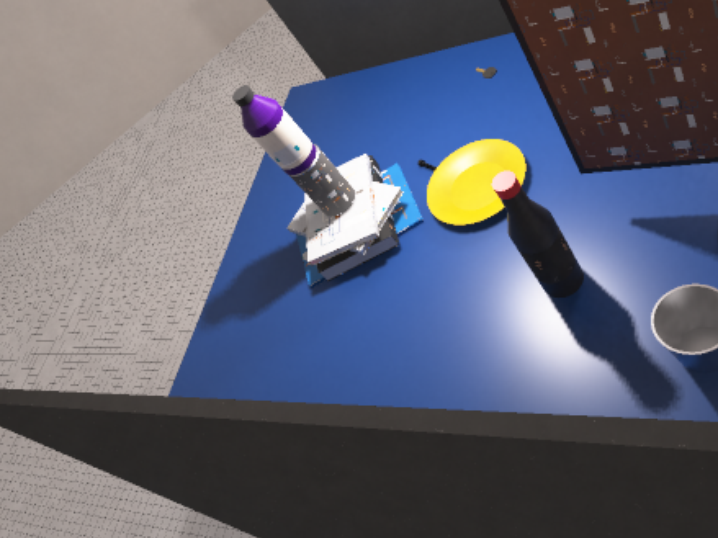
- What is the distance between the camera and the plate located at 470,180? Reply in plain English.
- I'd estimate 120.4 cm.
- What distance separates the bottle located at 275,131 from the camera? Reply in plain English.
- Approximately 108.0 cm.
- Compute the depth of the can located at 326,185 in camera coordinates. Reply in plain English.
- Estimated at 117.6 cm.
- I need to know if the cup located at 695,326 is closer than 200 cm to the camera. (Y/N)
- Y
- Taking depth into account, what's the distance between the bottle located at 275,131 and the surface at 287,203? Reply in plain English.
- 36.1 cm or so.
- Which has the lower depth value, the surface at 677,290 or the surface at 301,123? Reply in plain English.
- The surface at 677,290 sits closer.
- Can you tell how far the surface at 705,357 is from the camera? Reply in plain English.
- I'd say 79.4 cm.
